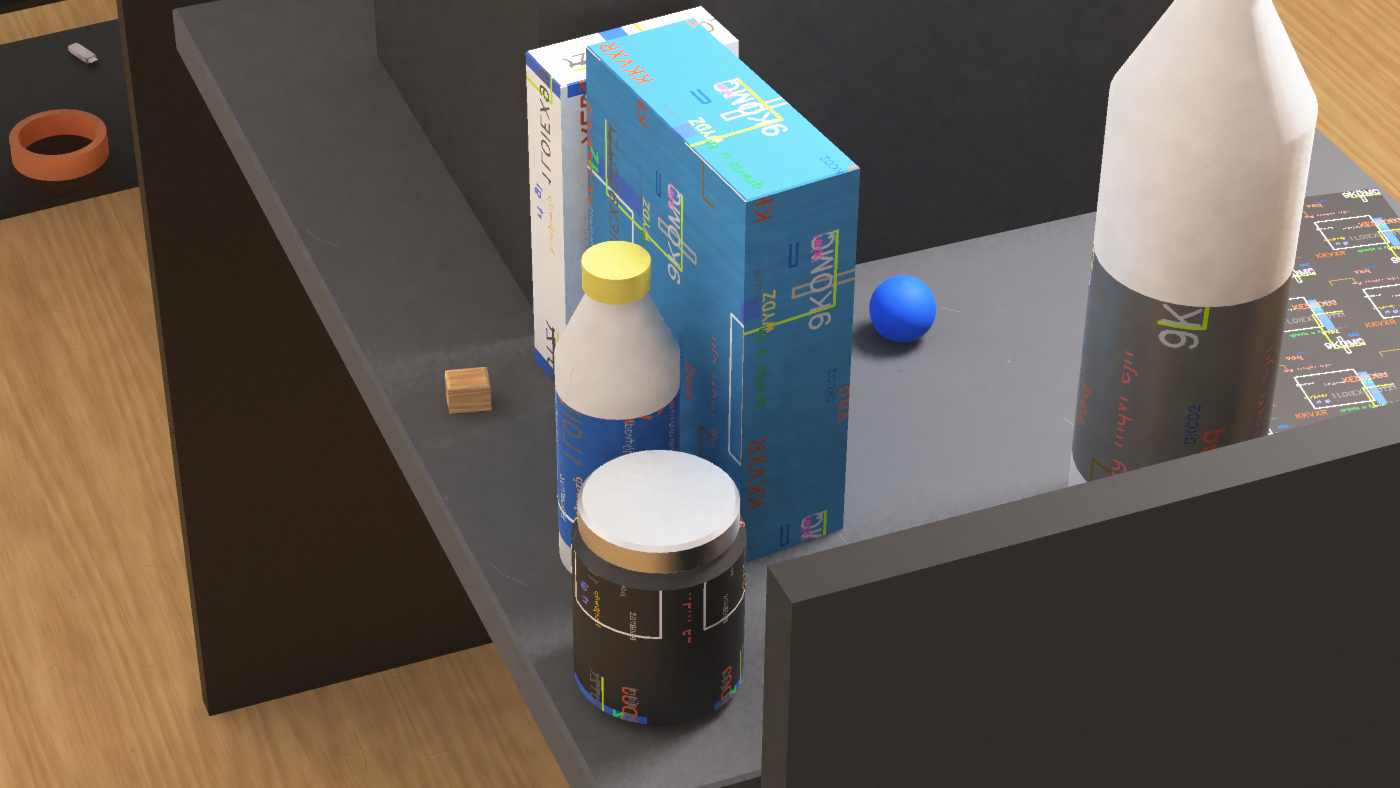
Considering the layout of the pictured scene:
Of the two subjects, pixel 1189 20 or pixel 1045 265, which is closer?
pixel 1189 20

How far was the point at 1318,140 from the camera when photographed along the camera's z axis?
5.520 feet

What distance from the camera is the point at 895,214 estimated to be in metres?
1.569

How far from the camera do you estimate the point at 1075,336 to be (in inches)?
60.15

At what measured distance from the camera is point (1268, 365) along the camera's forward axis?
4.322 ft

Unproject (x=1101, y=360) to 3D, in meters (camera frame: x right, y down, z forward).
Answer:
(0.178, -0.015, 1.325)

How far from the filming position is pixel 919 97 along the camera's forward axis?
5.023ft

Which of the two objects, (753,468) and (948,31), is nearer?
(753,468)

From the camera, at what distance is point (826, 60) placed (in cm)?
149.5

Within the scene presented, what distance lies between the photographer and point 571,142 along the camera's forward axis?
1.393m

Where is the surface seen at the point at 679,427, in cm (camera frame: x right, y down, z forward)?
(-0.9, 1.5, 134.1)

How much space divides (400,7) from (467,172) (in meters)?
0.122

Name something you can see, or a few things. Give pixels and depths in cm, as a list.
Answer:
- block [468, 390]: 146.2 cm
- box [735, 264]: 128.6 cm

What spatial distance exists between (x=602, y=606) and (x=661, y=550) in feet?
0.140

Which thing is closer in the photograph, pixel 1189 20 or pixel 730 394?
pixel 1189 20

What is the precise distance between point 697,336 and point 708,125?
0.099m

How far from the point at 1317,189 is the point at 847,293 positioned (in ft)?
1.410

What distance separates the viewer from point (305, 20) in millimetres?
1782
